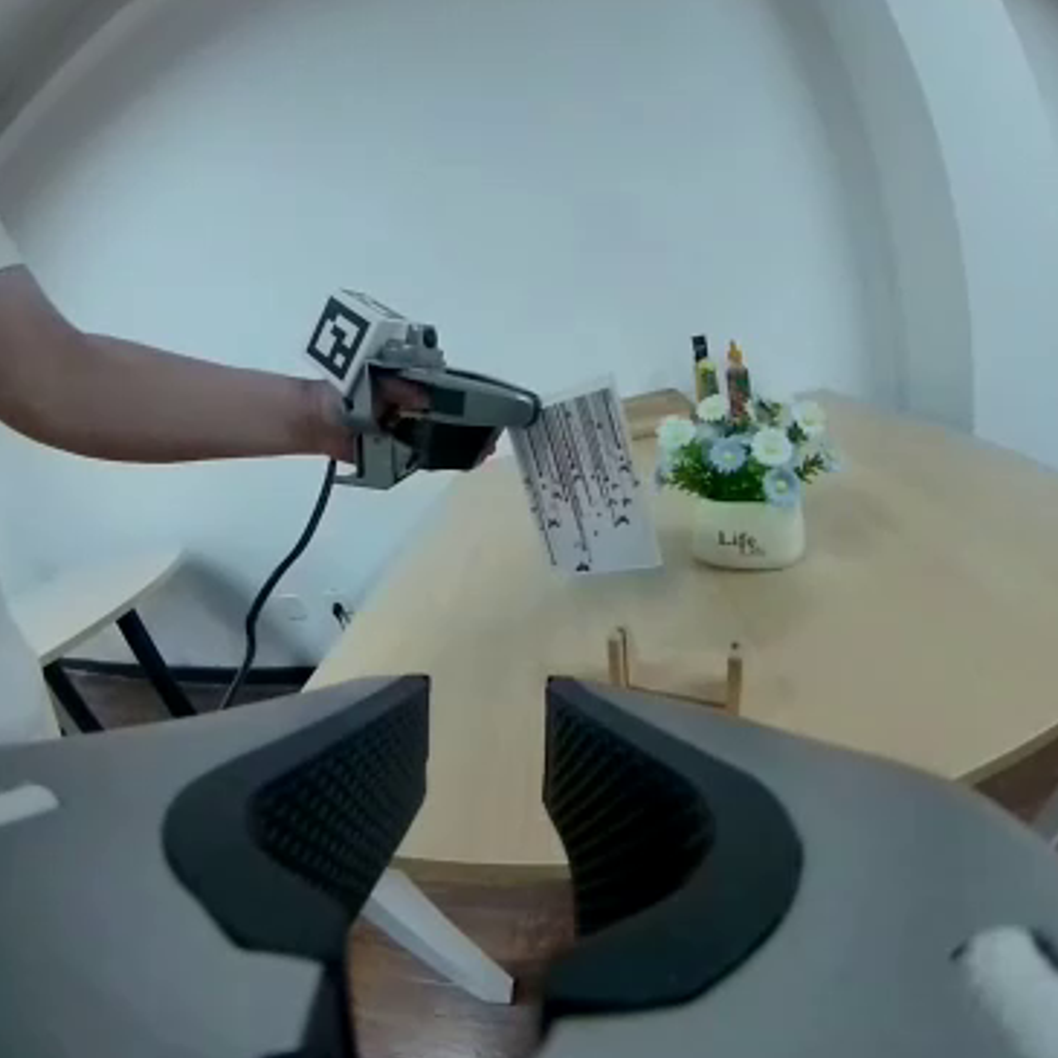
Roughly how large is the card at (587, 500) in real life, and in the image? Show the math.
True span ≈ 12.8 cm
Endpoints: (560, 399), (607, 572)
Span in pixels = sqrt((607 - 560)^2 + (572 - 399)^2) = 179 px
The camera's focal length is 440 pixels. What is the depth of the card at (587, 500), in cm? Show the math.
Depth = focal length * true span / span in pixels = 440 * 12.8 / 179 = 31.5 cm
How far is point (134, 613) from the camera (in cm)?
111.8
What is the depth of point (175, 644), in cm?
161.9
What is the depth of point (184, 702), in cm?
121.5
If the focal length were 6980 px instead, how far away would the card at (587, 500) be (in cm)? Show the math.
Depth = focal length * true span / span in pixels = 6980 * 12.8 / 179 = 499.1 cm
